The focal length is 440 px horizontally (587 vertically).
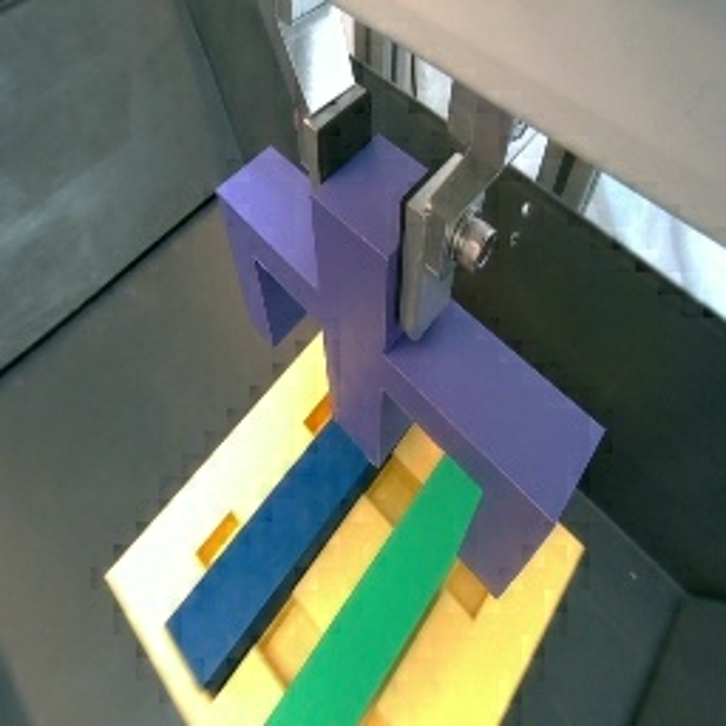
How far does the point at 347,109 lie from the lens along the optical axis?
0.130m

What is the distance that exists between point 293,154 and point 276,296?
27.2cm

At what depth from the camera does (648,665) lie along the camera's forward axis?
1.039 ft

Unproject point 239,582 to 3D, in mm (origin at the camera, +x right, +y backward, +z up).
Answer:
(-70, -266, -100)

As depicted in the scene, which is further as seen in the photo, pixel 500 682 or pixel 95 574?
pixel 95 574

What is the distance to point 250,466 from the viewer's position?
12.81 inches

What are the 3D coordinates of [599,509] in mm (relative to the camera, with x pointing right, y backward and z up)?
(202, -363, -91)

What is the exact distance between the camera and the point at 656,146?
0.201 feet

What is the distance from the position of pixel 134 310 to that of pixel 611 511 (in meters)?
0.464

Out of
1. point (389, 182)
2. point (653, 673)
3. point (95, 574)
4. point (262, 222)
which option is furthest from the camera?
point (95, 574)

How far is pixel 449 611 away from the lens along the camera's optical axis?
0.932 ft

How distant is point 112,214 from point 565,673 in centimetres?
51.9

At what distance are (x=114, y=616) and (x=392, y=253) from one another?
1.089ft

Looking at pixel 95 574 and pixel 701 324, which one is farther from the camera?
pixel 95 574

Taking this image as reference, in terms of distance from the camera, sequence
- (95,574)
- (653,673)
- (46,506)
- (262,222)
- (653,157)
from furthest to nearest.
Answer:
(46,506) → (95,574) → (653,673) → (262,222) → (653,157)

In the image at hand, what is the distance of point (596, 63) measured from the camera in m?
0.062

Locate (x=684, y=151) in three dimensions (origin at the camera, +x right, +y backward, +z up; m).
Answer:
(0.044, -0.059, 0.021)

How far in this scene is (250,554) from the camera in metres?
0.272

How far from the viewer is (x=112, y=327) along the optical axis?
44.4cm

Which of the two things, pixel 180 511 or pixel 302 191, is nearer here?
pixel 302 191

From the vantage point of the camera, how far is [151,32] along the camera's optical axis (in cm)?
47.9

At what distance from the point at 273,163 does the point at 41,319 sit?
36.5 cm

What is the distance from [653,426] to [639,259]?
0.097m
